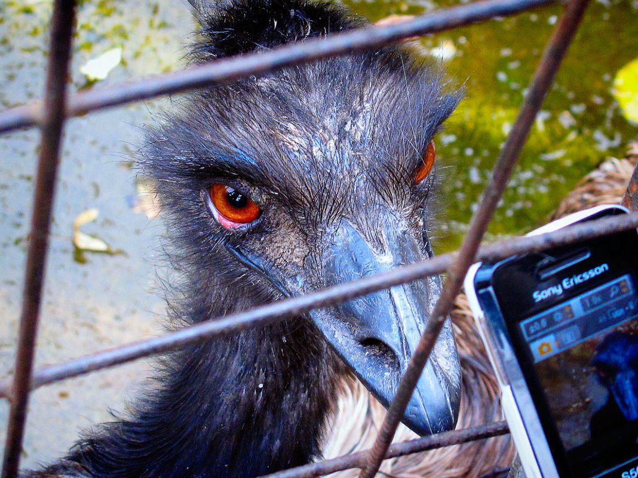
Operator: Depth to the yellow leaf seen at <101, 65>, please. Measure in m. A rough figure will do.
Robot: Roughly 1.03m from the viewpoint.
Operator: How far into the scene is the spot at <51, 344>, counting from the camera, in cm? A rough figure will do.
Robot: Maybe 86cm.
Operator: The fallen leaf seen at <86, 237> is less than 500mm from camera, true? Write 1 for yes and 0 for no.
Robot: 0
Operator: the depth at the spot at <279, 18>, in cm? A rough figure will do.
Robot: 59cm or so.
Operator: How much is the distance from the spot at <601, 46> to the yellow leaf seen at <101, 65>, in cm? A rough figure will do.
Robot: Estimated: 53cm.
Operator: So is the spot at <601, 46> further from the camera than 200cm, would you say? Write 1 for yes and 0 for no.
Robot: 0
